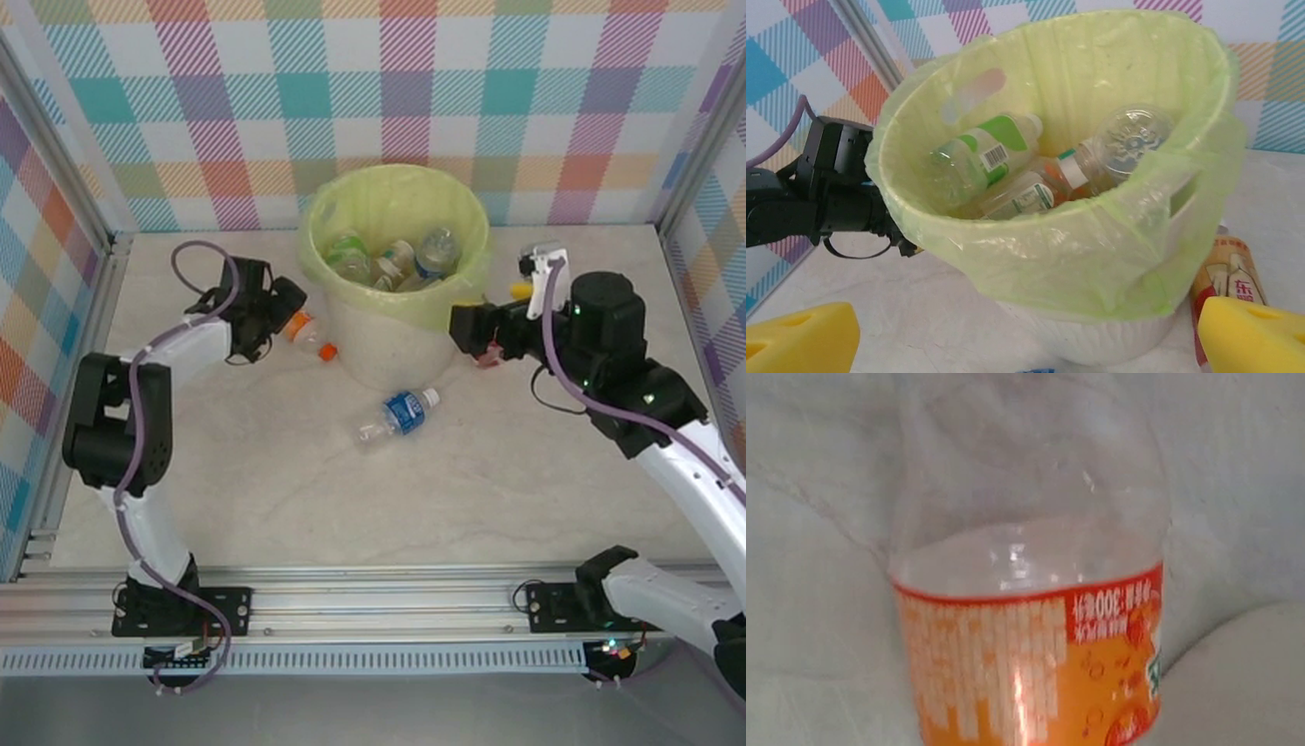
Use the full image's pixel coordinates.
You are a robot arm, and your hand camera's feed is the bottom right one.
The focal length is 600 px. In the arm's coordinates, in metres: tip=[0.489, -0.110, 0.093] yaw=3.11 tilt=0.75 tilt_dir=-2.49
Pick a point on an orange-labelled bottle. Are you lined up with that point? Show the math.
Orange-labelled bottle: pixel (1027, 678)
Going straight down, the gripper lands at: (851, 629)
Error right in the picture ≈ 0.019 m
Error up in the picture ≈ -0.003 m
Picture right, in the arm's axes = (cos(yaw), sin(yaw)) = (cos(3.11), sin(3.11)) = (-1.000, 0.032)
Picture up, in the arm's axes = (-sin(yaw), cos(yaw)) = (-0.032, -1.000)
Move = error right × picture right + error up × picture up = 0.019 × (-1.000, 0.032) + (-0.003) × (-0.032, -1.000) = (-0.019, 0.004) m
Goal = tip + move = (0.489, -0.110) + (-0.019, 0.004) = (0.470, -0.106) m
Length of the move = √((-0.019)² + 0.004²) = 0.019 m
Lined up (within 0.02 m)? 0.019 < 0.02, so yes
